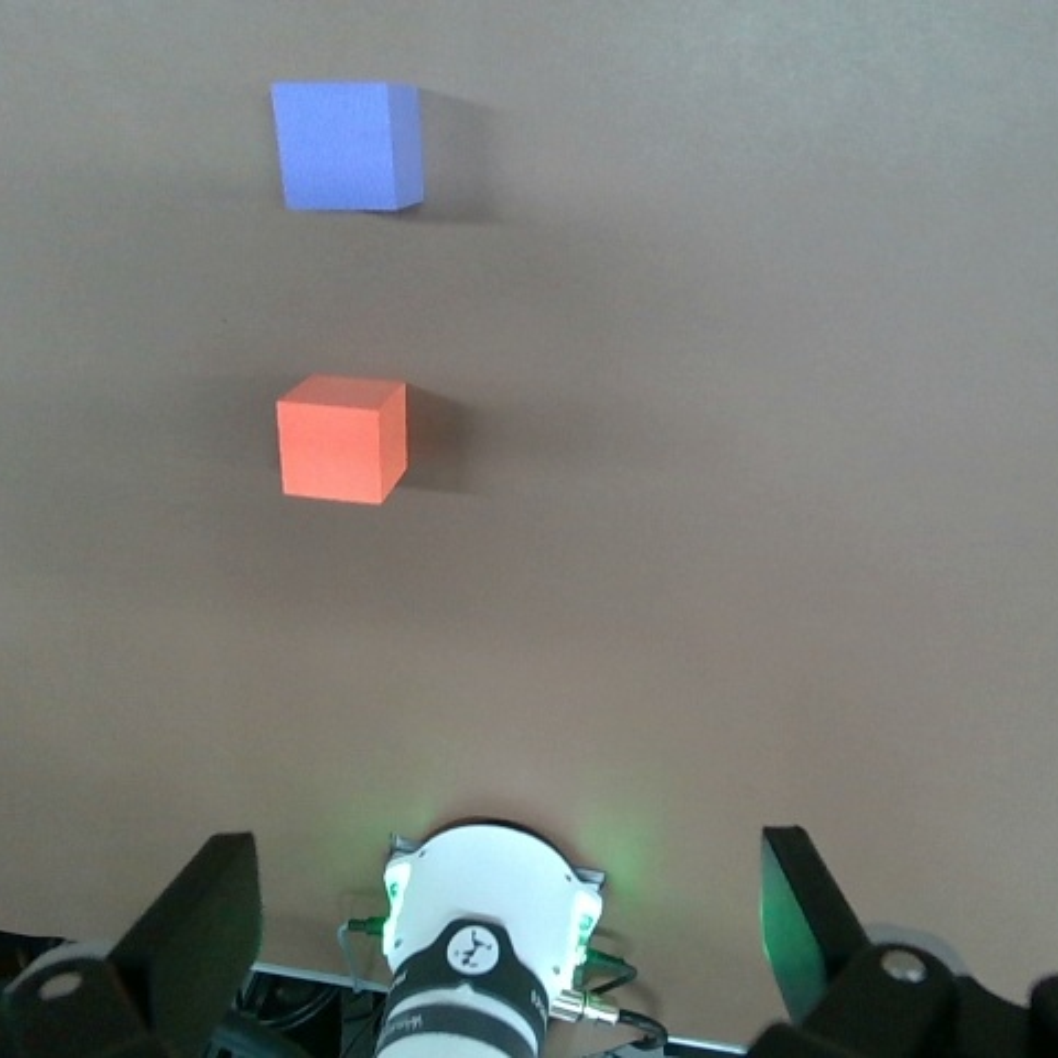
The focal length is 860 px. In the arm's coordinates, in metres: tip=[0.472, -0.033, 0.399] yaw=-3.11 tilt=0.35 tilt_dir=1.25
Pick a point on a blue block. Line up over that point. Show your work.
Blue block: at (349, 137)
Where the gripper would land: (623, 348)
Offset right in the picture ≈ -0.138 m
Offset up in the picture ≈ 0.121 m
Picture right, in the arm's axes = (cos(yaw), sin(yaw)) = (cos(-3.11), sin(-3.11)) = (-1.000, -0.032)
Picture up, in the arm's axes = (-sin(yaw), cos(yaw)) = (0.032, -1.000)
Move = offset right · picture right + offset up · picture up = -0.138 · (-1.000, -0.032) + 0.121 · (0.032, -1.000) = (0.142, -0.117) m
New position = tip + move = (0.472, -0.033) + (0.142, -0.117) = (0.614, -0.150) m
Distance to move = √(0.142² + (-0.117)²) = 0.184 m
Lined up before moving (within 0.02 m)? 0.184 ≥ 0.02, so no
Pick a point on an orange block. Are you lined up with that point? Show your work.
Orange block: at (338, 424)
Where the gripper would land: (623, 348)
Offset right in the picture ≈ -0.165 m
Offset up in the picture ≈ -0.034 m
Picture right, in the arm's axes = (cos(yaw), sin(yaw)) = (cos(-3.11), sin(-3.11)) = (-1.000, -0.032)
Picture up, in the arm's axes = (-sin(yaw), cos(yaw)) = (0.032, -1.000)
Move = offset right · picture right + offset up · picture up = -0.165 · (-1.000, -0.032) + (-0.034) · (0.032, -1.000) = (0.164, 0.039) m
New position = tip + move = (0.472, -0.033) + (0.164, 0.039) = (0.636, 0.006) m
Distance to move = √(0.164² + 0.039²) = 0.169 m
Lined up (within 0.02 m)? 0.169 ≥ 0.02, so no
